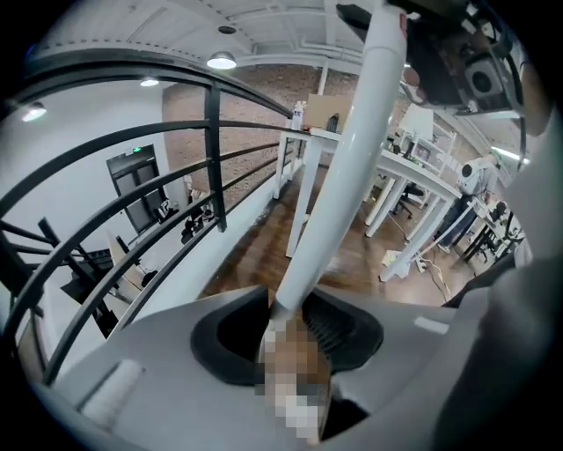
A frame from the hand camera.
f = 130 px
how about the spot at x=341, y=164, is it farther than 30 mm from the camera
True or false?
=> true
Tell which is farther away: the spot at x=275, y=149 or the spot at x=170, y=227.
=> the spot at x=275, y=149
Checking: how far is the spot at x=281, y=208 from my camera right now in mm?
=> approximately 1429 mm
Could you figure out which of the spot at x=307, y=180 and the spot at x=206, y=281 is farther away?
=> the spot at x=206, y=281
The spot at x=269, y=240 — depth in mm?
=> approximately 1035 mm
